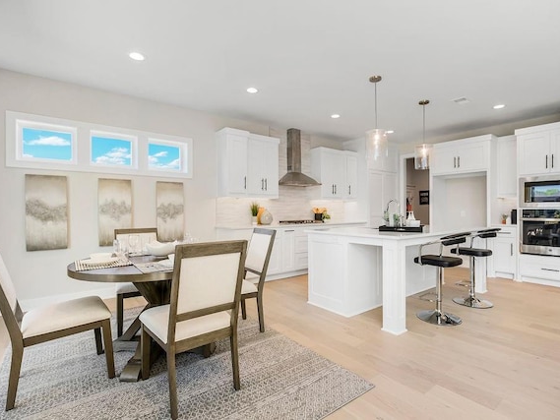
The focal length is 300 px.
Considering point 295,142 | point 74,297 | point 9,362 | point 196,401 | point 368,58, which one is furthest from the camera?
point 295,142

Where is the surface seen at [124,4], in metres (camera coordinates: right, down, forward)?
(-1.18, -1.56, 2.33)

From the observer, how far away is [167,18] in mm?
2493

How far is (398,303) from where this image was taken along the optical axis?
9.26 ft

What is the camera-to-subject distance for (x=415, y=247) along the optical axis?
397 centimetres

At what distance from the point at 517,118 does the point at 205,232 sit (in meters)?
5.61

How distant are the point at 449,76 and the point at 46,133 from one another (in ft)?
15.9

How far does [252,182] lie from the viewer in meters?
5.11

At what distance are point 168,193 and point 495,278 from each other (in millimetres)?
5426

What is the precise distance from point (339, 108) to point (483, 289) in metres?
3.34

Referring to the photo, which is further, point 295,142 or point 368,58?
point 295,142

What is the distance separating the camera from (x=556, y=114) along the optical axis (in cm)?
485

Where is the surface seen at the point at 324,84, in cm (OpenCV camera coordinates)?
(55, -157, 376)

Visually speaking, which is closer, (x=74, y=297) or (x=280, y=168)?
(x=74, y=297)

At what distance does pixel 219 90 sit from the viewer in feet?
13.0

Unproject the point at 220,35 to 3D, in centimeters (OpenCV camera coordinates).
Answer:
(-53, -156, 273)

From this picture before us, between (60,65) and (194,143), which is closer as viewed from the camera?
(60,65)

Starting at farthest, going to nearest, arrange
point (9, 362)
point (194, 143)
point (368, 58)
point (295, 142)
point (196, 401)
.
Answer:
point (295, 142) > point (194, 143) > point (368, 58) > point (9, 362) > point (196, 401)

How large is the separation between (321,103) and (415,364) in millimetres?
3537

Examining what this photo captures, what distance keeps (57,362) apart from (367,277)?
295cm

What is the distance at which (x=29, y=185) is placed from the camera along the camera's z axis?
355 cm

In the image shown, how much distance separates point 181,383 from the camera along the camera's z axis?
81.2 inches

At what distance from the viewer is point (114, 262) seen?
2313 mm
